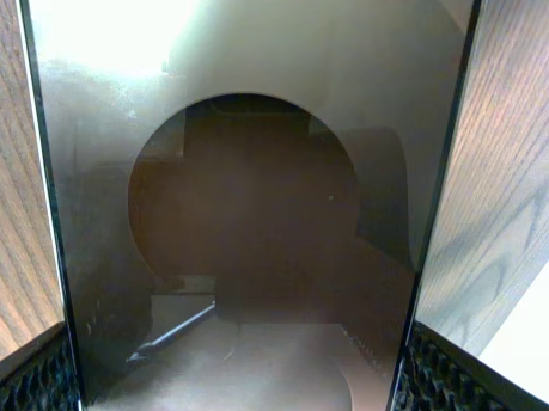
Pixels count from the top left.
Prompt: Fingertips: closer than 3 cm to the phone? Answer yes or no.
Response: No

